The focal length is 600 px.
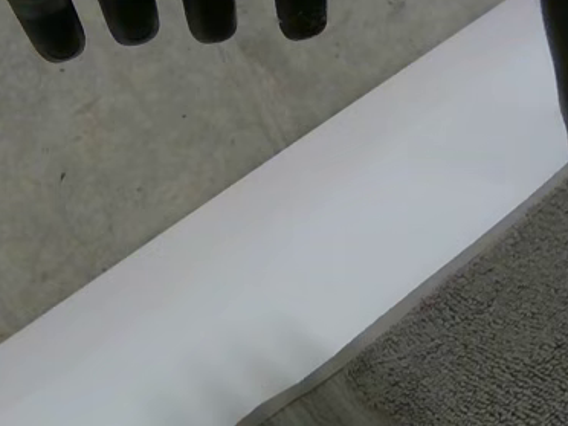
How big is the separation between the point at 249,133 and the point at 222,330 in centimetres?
31.7

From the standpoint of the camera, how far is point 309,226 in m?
0.45

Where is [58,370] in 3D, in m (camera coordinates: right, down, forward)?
(-0.166, 0.116, 0.448)

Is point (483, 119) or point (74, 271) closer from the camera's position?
point (483, 119)

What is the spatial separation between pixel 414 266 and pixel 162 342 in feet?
0.58

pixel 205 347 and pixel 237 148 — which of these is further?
pixel 237 148

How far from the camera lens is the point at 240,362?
335mm

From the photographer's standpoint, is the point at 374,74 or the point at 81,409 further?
the point at 374,74

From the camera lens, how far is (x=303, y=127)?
67.5cm

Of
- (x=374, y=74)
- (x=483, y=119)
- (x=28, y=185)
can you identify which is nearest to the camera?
(x=483, y=119)

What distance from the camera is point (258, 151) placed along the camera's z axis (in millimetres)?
657

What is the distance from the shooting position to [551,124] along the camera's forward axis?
0.40 m

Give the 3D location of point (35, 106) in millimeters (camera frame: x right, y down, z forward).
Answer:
(-226, -98, 557)

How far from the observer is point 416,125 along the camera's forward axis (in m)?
0.52

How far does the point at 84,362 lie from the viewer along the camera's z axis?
1.441 feet

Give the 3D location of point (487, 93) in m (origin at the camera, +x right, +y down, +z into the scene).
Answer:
(0.175, -0.102, 0.506)

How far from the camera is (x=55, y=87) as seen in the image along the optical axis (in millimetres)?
561

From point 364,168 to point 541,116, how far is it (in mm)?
143

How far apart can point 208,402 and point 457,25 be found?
603mm

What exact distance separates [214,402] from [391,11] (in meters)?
0.54

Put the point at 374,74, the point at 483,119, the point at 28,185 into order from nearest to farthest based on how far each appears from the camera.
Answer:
the point at 483,119, the point at 28,185, the point at 374,74

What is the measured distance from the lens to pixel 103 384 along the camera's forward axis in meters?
0.40

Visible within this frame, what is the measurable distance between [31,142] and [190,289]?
0.23 meters
